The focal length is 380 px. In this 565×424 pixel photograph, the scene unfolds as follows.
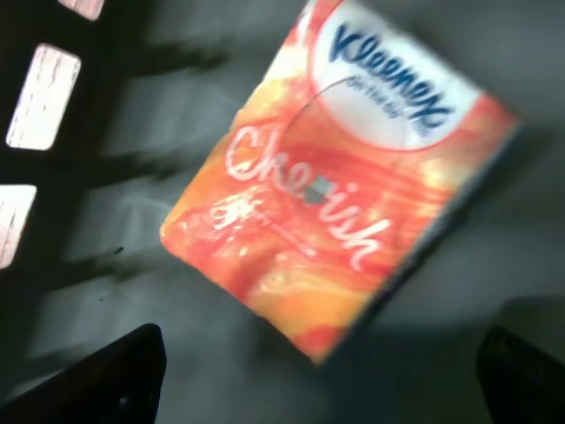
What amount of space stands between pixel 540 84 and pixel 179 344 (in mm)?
132

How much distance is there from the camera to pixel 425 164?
8.0 cm

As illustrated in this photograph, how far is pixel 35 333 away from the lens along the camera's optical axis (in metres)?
0.128

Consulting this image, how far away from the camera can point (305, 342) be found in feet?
0.293

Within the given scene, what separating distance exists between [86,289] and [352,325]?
0.286ft

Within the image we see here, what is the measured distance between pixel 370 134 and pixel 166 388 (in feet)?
0.347

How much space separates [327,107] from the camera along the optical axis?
0.274 ft

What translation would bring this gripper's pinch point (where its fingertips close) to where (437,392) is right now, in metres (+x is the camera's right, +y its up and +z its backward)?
(0.040, -0.022, -0.018)

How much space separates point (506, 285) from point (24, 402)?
0.114 m

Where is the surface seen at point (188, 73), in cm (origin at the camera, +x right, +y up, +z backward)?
(-2.6, 3.9, -11.1)

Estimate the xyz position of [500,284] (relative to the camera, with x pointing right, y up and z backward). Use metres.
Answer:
(0.064, -0.021, -0.105)

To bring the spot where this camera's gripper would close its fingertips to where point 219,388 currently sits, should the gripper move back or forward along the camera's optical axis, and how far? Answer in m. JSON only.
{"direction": "forward", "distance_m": 0.032}

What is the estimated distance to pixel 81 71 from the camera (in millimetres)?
100

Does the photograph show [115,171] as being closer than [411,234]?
No

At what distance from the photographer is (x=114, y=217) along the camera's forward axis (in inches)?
4.77

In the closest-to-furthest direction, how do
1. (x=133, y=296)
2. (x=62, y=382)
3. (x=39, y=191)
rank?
(x=62, y=382)
(x=39, y=191)
(x=133, y=296)

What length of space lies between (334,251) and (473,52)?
6.6 centimetres

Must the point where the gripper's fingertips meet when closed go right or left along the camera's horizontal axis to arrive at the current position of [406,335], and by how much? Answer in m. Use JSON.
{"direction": "right", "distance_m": 0.030}

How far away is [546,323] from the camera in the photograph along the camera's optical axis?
0.342 feet

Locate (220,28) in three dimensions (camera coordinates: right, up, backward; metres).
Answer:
(-0.017, 0.051, -0.108)

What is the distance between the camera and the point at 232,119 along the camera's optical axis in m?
0.112

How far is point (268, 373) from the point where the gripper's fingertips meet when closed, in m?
0.036

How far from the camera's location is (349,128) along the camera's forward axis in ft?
0.272

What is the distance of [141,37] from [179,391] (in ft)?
0.358

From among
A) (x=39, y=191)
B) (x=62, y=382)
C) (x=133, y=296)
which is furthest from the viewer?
(x=133, y=296)

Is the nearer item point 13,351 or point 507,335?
point 507,335

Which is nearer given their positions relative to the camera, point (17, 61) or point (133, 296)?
point (17, 61)
